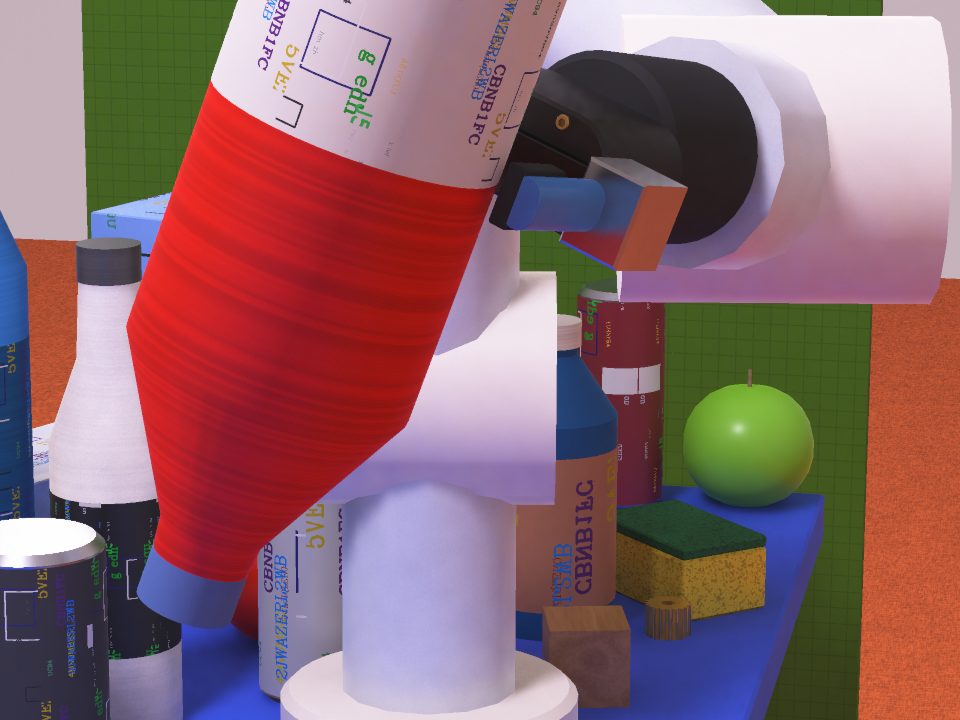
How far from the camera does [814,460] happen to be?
6.617 feet

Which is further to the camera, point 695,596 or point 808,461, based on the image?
point 808,461

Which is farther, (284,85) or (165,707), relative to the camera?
(165,707)

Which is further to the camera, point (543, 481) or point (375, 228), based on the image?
point (543, 481)

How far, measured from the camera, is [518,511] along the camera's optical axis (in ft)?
4.943

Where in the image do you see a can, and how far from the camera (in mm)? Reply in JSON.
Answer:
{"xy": [628, 382], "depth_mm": 1736}

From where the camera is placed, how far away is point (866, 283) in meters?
1.039

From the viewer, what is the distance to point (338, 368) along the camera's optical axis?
0.824 m

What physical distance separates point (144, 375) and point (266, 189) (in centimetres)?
7.2

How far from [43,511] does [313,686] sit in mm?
389

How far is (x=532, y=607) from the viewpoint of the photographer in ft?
4.970

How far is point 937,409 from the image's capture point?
488.7 cm

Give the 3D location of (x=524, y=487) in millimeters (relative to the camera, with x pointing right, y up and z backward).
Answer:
(20, -56, -1285)

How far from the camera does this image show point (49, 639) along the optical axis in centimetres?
124.6

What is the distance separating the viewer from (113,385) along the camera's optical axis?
52.92 inches

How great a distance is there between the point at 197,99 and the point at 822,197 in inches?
42.87

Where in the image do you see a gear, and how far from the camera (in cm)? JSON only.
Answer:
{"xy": [667, 618], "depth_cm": 151.7}

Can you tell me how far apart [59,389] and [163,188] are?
297.7cm

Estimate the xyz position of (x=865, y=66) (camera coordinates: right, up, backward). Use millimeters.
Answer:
(134, 102, -1022)
